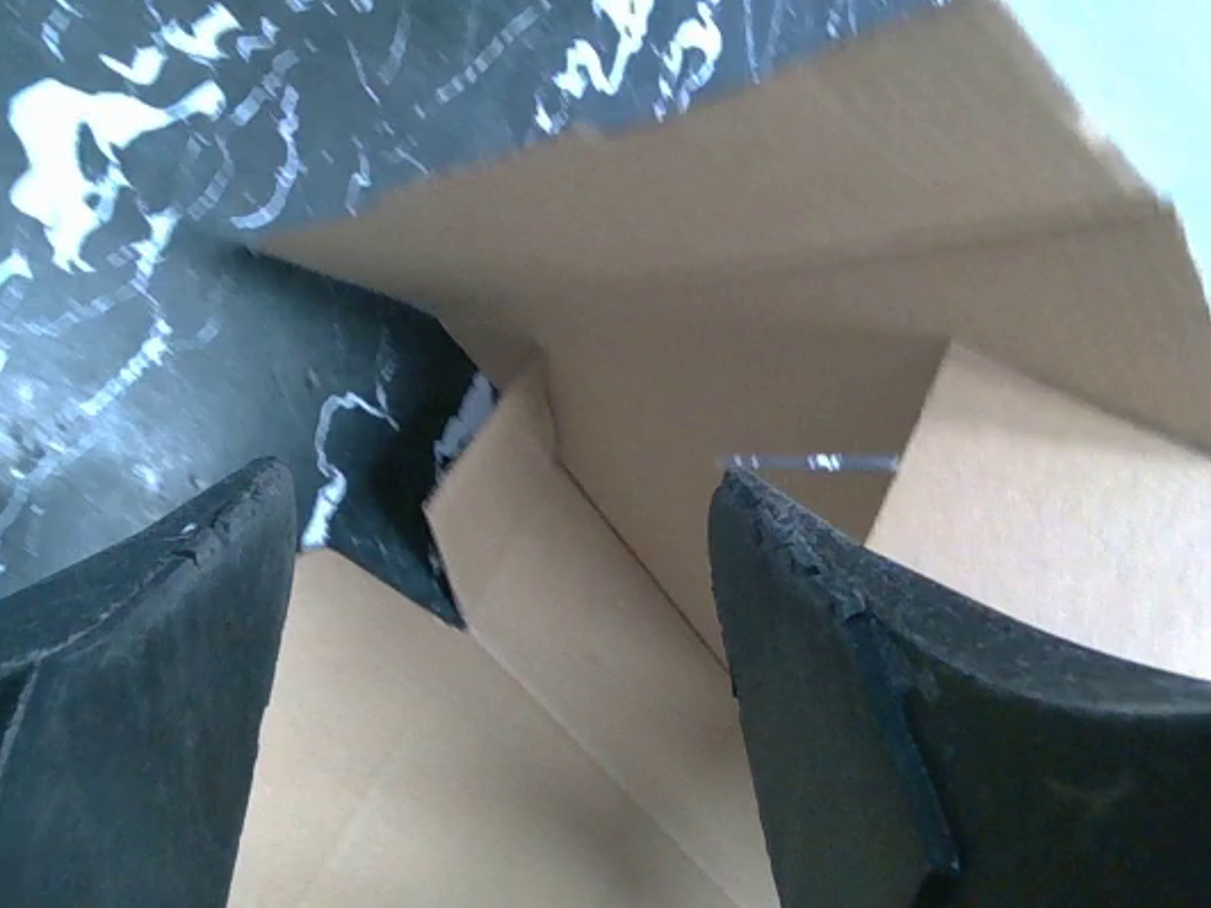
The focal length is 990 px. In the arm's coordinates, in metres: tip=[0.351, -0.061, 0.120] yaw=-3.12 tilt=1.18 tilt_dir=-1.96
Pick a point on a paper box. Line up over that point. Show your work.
Paper box: pixel (849, 270)
Where the gripper would land: (187, 492)
Offset right in the image ≈ 0.063 m
Offset up in the image ≈ 0.040 m
Image right, in the arm's axes = (cos(yaw), sin(yaw)) = (cos(-3.12), sin(-3.12)) = (-1.000, -0.022)
Image up, in the arm's axes = (-sin(yaw), cos(yaw)) = (0.022, -1.000)
Move = offset right * image right + offset up * image up = 0.063 * (-1.000, -0.022) + 0.040 * (0.022, -1.000) = (-0.062, -0.041) m
Target = tip + move = (0.351, -0.061) + (-0.062, -0.041) = (0.289, -0.102) m
Length of the move = sqrt((-0.062)^2 + (-0.041)^2) = 0.074 m
Lined up before the move (within 0.02 m)? 0.074 >= 0.02, so no
